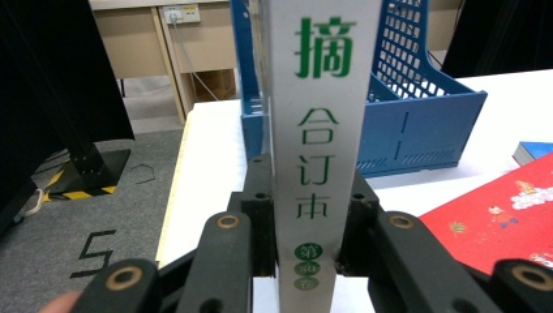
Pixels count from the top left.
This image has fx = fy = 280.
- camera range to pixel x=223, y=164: 14.3 inches
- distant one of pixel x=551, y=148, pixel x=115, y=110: Pixel x=115, y=110
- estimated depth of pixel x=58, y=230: 44.8 inches
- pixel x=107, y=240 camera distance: 42.6 inches
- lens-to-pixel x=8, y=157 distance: 44.2 inches
